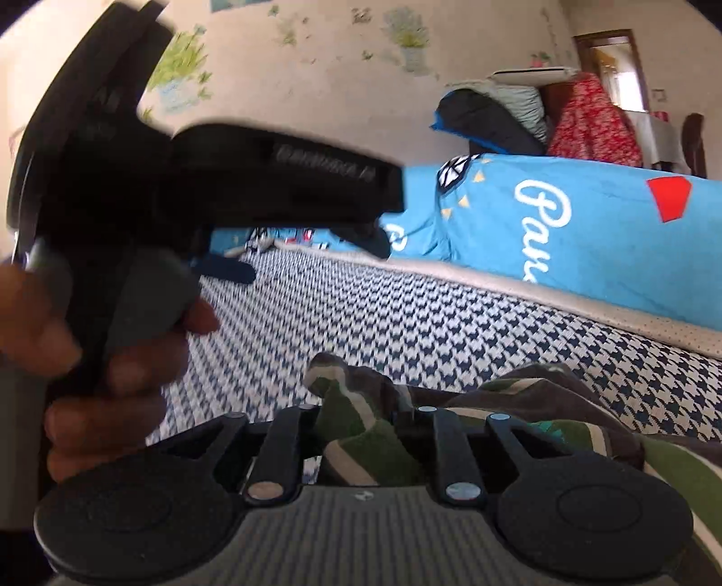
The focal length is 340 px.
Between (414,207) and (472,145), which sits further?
(472,145)

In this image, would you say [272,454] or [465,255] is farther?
[465,255]

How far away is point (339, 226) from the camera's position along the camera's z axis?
14.0 centimetres

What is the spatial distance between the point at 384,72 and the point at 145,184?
5.884ft

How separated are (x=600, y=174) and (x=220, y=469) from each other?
18.17 inches

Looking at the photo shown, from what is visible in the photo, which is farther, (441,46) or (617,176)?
(441,46)

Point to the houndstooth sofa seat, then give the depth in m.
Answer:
(406, 316), 0.419 m

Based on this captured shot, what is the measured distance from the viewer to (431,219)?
20.83 inches

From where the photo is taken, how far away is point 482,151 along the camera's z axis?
4.867ft

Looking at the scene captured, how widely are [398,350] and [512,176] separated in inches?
11.49

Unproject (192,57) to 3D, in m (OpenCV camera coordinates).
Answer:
(-0.769, -1.155, 1.034)

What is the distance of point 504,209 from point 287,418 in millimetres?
437

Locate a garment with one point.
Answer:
(533,401)

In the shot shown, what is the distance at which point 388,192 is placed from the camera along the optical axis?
11.8 cm

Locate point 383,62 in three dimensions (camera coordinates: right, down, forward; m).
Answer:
(0.106, -1.299, 1.385)

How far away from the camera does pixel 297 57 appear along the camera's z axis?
1.229 meters

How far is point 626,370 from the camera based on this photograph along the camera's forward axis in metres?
0.238

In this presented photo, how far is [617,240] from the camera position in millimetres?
305

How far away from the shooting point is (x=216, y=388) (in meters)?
0.355
